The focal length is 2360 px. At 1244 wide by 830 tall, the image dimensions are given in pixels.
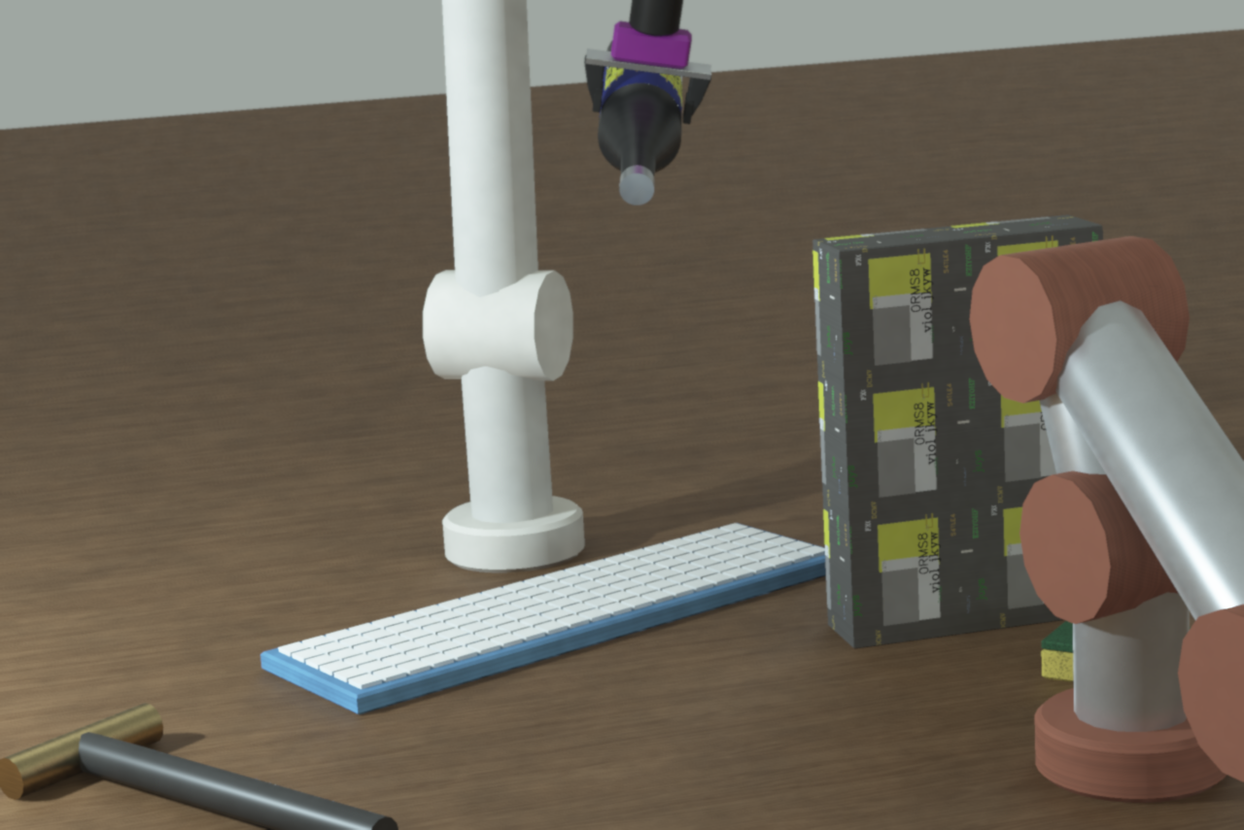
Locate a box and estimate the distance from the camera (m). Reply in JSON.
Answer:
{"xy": [923, 435], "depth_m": 1.598}

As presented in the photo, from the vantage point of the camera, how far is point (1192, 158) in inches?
155.72

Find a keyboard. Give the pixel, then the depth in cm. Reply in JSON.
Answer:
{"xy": [542, 617], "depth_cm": 167.3}

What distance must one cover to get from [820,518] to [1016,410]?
0.360 metres

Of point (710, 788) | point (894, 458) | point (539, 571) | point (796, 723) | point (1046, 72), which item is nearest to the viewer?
point (710, 788)

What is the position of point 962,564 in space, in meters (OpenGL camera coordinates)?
(0.235, -0.103, -1.625)

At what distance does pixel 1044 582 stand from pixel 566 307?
60.9cm

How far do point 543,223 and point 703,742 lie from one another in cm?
226.7

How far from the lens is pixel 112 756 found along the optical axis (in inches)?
56.75

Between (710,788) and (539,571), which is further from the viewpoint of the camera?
(539,571)

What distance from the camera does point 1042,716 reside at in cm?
137.7

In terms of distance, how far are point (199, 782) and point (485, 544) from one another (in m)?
0.483

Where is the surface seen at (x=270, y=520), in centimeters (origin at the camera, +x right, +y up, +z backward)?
(-30.4, -9.1, -203.8)

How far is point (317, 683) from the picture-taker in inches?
62.36

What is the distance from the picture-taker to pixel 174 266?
136.04 inches

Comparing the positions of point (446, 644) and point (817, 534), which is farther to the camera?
point (817, 534)

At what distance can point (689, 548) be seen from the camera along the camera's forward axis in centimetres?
182.0

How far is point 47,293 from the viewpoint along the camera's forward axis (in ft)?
10.770

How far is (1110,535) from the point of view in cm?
129.6
